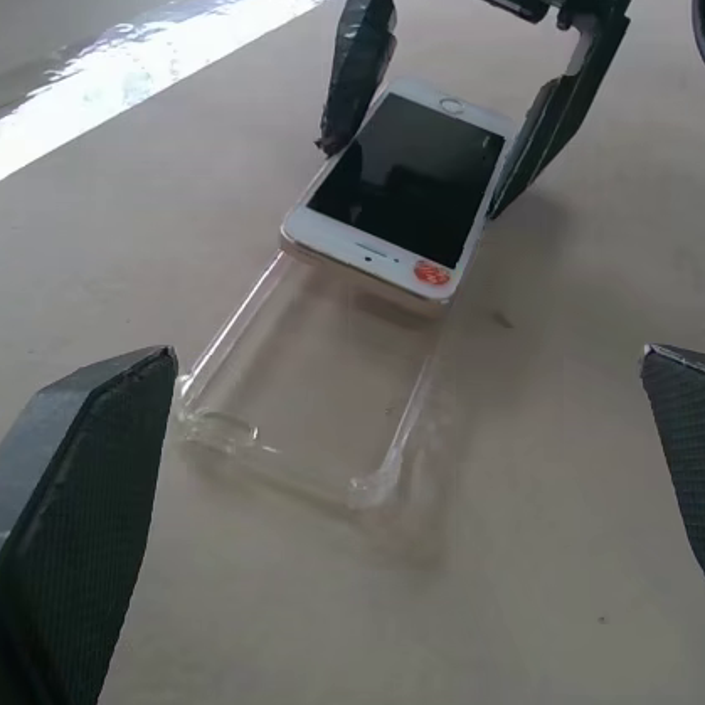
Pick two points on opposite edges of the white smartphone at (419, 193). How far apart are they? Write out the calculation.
Real span ~ 5.5 cm
Opposite edges: (331, 156), (483, 221)
Span in the image = sqrt((483 - 331)**2 + (221 - 156)**2) = 165 px
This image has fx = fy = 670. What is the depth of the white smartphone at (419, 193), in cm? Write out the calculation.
Depth = focal length * real span / span in the image = 670 * 5.5 / 165 = 22.3 cm
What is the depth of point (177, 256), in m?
0.20
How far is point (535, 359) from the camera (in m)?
0.19
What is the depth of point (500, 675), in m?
0.13
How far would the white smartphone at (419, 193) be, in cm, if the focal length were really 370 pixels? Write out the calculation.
Depth = focal length * real span / span in the image = 370 * 5.5 / 165 = 12.3 cm
